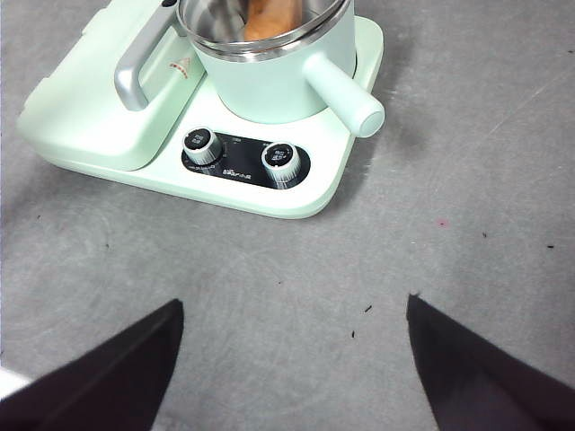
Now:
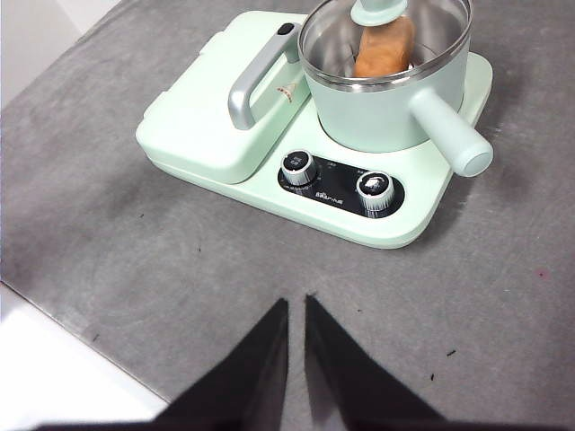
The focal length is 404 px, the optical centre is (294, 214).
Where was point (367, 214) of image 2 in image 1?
[276, 186]
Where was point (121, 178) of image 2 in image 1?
[10, 178]
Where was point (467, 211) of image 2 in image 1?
[372, 173]
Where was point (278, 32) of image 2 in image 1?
[163, 4]
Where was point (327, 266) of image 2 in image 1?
[244, 243]
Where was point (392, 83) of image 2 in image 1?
[283, 49]
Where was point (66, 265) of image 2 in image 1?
out of view
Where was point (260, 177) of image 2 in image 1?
[162, 160]
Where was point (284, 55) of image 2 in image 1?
[172, 28]
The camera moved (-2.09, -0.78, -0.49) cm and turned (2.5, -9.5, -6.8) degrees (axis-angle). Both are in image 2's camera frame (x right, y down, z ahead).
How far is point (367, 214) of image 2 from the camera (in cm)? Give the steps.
Match in image 1: (276, 186)
Lens distortion: small
Without the rotation = (276, 186) rotated by (-2.5, 9.5, 6.8) degrees = (345, 206)
Parallax in x = 345 − 367 = -22 px
Pixels from centre = 345 − 294 = 51 px
Depth = (focal length × move right − pixels from centre × move ahead) ÷ parallax = (404 × (-2.09) − 51 × (-0.49)) ÷ (-22) = (-844.36 − (-24.99)) ÷ (-22) = -819.37 ÷ (-22) = 37.2 cm
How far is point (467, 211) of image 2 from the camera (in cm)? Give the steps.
Match in image 1: (372, 173)
Lens distortion: small
Without the rotation = (372, 173) rotated by (-2.5, 9.5, 6.8) degrees = (448, 203)
Parallax in x = 448 − 467 = -19 px
Pixels from centre = 448 − 294 = 154 px
Depth = (focal length × move right − pixels from centre × move ahead) ÷ parallax = (404 × (-2.09) − 154 × (-0.49)) ÷ (-19) = (-844.36 − (-75.46)) ÷ (-19) = -768.9 ÷ (-19) = 40.5 cm
